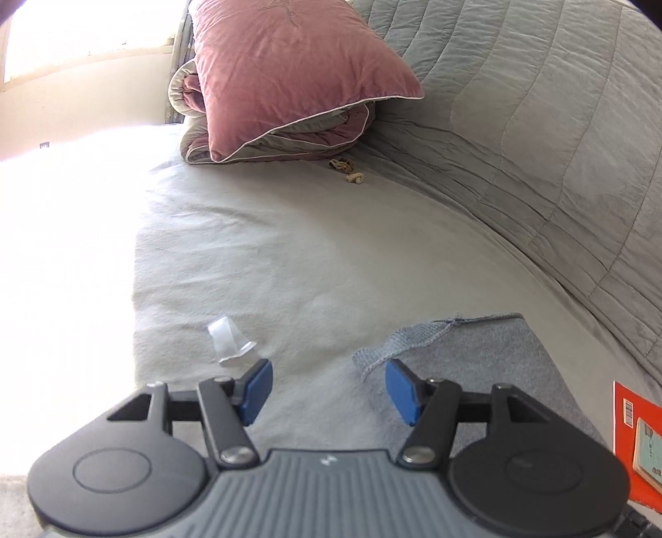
Q1. Tell me: point x=443, y=335 or point x=519, y=162, which is nearer the camera?
A1. point x=443, y=335

Q2. Could you work out the distance between point x=519, y=162 and point x=469, y=404, in centimeters? Just the number.
A2. 52

Q3. What's the camera depth reading for point x=221, y=202, in centimeters? Just the number.
A3. 44

Q4. Point x=341, y=392 is less than 50 cm from camera, true?
A4. yes

Q5. Is it the case that point x=386, y=121 lies farther from the camera than point x=371, y=243?
A5. yes

Q6. What depth would a depth sensor at the camera report for point x=469, y=404, in centimeters? Just the number.
A6. 9

Q7. Find the real distance, not the image one, between point x=341, y=392 and point x=221, y=202. In centimeters, please. Just the number.
A7. 35

